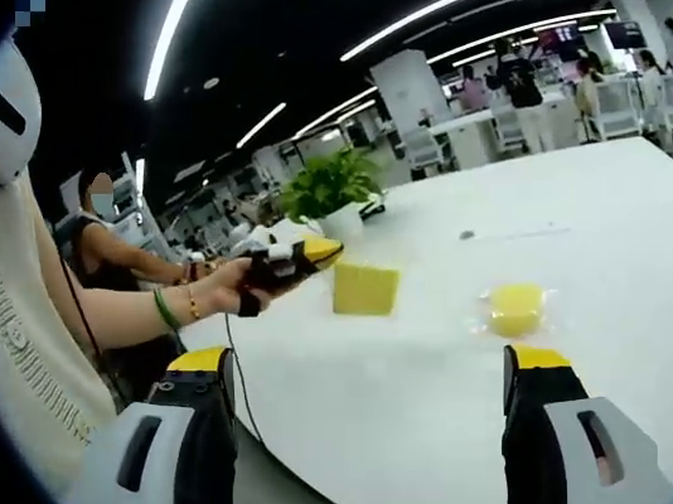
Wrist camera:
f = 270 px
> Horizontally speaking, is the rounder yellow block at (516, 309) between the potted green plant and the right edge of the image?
yes
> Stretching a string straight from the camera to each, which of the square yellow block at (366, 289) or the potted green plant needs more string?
the potted green plant
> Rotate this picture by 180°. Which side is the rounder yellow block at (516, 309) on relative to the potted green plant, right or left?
left
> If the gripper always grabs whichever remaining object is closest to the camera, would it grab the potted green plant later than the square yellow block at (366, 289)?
yes
